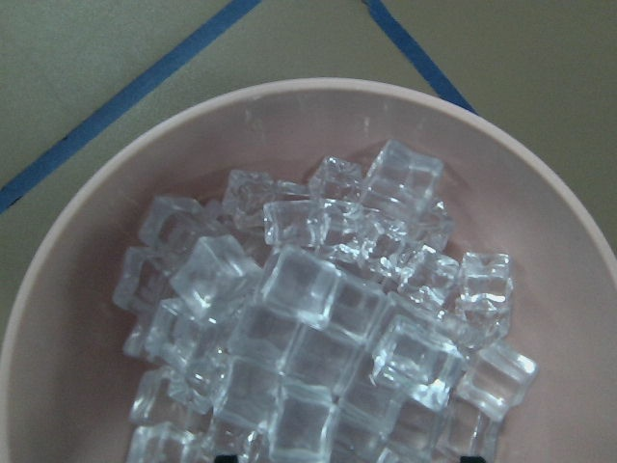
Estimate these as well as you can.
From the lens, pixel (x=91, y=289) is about 16.0 centimeters away.
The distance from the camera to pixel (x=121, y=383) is 18.4 centimeters.
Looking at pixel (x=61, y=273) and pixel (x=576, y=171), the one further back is pixel (x=576, y=171).
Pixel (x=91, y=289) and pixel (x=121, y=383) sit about 4.8 centimeters from each other.
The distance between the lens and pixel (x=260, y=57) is 23.6 centimeters.
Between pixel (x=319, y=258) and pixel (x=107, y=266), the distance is 7.9 centimeters.
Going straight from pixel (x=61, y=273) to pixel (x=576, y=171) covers 25.1 centimeters.
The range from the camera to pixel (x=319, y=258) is 17.5 centimeters.
